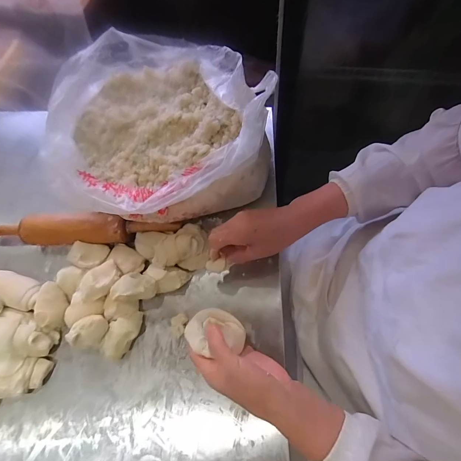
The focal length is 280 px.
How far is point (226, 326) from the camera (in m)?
0.36
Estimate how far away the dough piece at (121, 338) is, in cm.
41.9
